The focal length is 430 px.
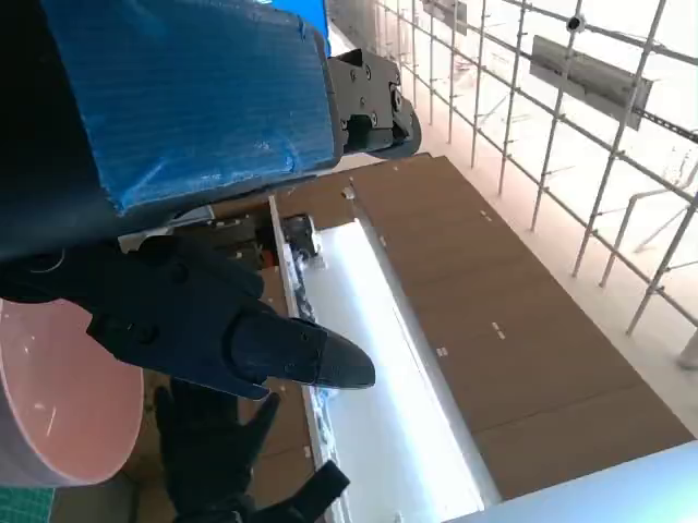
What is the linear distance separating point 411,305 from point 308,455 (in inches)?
41.00

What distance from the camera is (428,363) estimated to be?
2.350 metres

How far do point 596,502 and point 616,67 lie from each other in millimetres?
2558

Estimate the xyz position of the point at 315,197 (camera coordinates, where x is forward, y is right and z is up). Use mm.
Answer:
(3604, -268, 560)

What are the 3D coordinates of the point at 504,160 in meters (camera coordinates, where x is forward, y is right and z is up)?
(3.652, 1.342, 0.888)

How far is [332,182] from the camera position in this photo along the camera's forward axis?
3.736 meters

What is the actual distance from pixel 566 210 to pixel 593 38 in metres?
1.122

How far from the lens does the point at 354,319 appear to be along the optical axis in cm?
276.3

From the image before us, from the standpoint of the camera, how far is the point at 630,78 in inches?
96.44

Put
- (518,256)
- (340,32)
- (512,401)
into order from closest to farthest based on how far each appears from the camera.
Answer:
(512,401), (518,256), (340,32)

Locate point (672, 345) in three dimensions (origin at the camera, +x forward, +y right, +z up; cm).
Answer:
(241.1, 184.9, -46.6)

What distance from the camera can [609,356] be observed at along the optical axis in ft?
7.076

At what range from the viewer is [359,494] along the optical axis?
6.656ft

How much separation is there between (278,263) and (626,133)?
235.7cm

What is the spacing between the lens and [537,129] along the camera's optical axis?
3331mm

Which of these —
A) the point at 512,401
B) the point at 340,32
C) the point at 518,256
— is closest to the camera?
the point at 512,401

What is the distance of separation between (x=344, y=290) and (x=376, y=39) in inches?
135.16

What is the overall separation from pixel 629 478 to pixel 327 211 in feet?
9.069

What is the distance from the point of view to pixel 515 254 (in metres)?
2.750

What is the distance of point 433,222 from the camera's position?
3069 mm

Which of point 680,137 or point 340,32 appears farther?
point 340,32

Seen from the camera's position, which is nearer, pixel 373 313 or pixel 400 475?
pixel 400 475

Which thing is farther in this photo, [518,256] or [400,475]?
[518,256]
